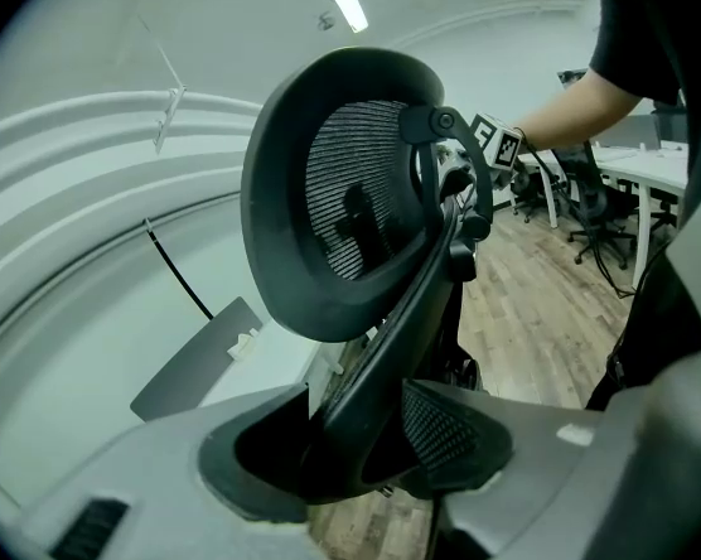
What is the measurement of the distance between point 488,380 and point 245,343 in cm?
139.6

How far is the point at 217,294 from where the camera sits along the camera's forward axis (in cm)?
116.1

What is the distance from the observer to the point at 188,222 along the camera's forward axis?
3.647 feet

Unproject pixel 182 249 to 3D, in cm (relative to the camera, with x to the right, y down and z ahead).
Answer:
(-113.1, -22.8, 103.2)

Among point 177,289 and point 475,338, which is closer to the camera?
point 177,289

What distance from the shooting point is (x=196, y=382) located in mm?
725

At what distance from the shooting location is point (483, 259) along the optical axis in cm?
187.1

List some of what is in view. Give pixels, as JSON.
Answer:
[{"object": "headrest", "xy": [346, 199]}]

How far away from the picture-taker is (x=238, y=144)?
1.265m

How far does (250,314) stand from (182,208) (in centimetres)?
98.4

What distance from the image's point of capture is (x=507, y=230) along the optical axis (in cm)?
209.9

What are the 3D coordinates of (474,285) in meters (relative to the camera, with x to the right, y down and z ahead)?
(1.163, 0.040, 1.608)

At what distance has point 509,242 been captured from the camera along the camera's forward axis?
6.062 feet

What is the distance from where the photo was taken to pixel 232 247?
1373mm

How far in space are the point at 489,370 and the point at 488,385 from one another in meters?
0.103

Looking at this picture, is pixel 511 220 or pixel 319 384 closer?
pixel 319 384

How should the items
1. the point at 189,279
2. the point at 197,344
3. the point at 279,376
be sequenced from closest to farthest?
1. the point at 279,376
2. the point at 197,344
3. the point at 189,279

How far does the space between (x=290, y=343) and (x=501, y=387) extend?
1138mm
